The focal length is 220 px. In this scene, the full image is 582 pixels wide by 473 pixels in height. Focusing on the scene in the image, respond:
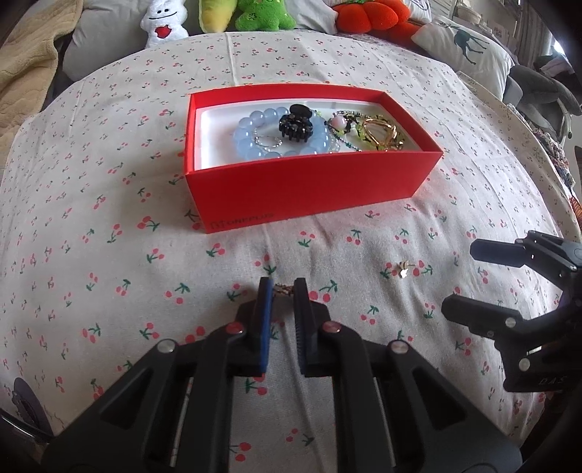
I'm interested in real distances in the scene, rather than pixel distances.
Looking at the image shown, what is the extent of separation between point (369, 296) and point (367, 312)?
0.011 metres

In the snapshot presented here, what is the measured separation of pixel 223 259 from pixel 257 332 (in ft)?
0.212

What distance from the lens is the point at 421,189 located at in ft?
0.585

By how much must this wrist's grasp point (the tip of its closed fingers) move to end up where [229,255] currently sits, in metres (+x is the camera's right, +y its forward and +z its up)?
(-0.031, 0.002, 0.019)

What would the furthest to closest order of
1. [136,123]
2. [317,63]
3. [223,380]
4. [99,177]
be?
[317,63] → [136,123] → [99,177] → [223,380]

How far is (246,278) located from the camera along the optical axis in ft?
0.419

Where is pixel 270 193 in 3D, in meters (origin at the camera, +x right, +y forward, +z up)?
(-0.006, 0.124, 0.020)

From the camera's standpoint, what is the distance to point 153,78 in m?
0.245

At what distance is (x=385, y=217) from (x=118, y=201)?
21.1 cm

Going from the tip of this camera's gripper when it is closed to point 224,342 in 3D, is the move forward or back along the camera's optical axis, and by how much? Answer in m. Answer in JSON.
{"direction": "back", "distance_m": 0.062}

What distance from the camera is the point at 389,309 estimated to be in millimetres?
123

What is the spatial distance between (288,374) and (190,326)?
0.059m

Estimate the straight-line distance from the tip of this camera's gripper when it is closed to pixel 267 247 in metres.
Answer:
0.026

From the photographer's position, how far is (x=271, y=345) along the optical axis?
0.357 feet

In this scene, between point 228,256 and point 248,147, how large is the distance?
67 millimetres

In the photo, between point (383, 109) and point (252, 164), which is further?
point (383, 109)

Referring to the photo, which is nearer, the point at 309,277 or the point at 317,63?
the point at 309,277

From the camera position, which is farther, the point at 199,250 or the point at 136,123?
the point at 136,123

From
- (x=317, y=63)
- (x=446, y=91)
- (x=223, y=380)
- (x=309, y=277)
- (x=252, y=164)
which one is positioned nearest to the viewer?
(x=223, y=380)

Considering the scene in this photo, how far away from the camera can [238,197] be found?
4.73 inches

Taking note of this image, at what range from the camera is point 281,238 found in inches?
5.61

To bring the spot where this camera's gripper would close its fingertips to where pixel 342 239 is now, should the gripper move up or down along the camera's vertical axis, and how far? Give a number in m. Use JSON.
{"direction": "up", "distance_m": 0.028}

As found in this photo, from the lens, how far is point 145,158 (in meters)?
0.171

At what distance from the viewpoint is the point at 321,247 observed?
142 mm

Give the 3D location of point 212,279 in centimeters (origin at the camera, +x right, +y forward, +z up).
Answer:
(-4.0, 12.4, -2.9)

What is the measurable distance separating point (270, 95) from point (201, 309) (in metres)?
0.162

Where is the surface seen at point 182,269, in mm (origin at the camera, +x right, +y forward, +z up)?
(-59, 124, -24)
